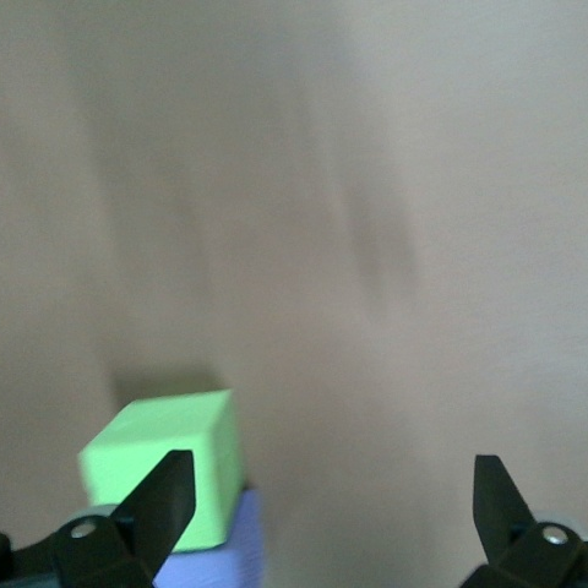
The TCP must translate sideways to align with the purple block seen at 237,555, by 2.3 in to the left.
In the photo, the green block seen at 136,457 is found to the left of the gripper.
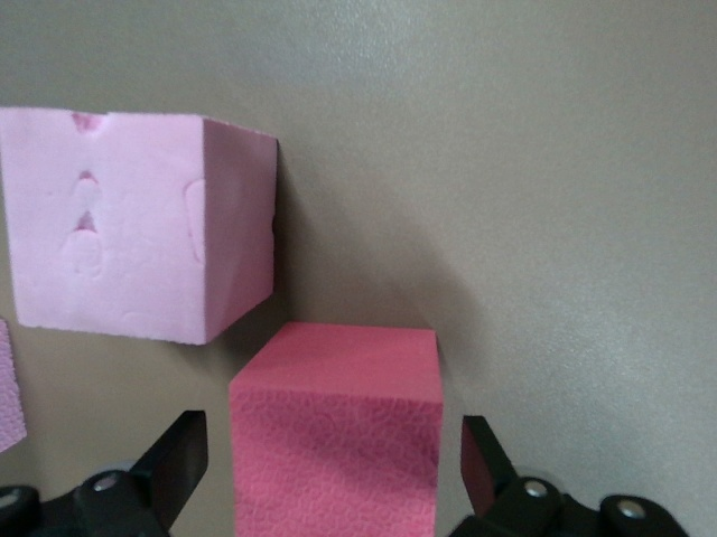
The TCP must translate sideways to align with the paler pink block seen at 136,239, by 2.0 in to the left.
